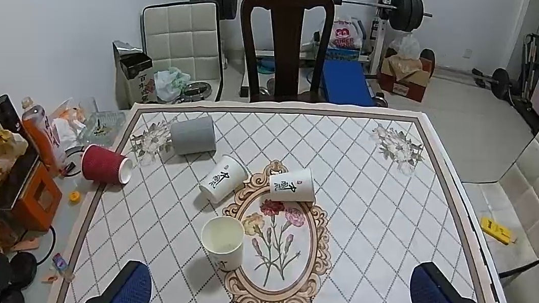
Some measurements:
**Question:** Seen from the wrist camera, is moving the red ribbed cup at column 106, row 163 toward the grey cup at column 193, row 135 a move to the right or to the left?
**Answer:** Right.

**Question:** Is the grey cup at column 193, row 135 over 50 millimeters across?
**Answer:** Yes.

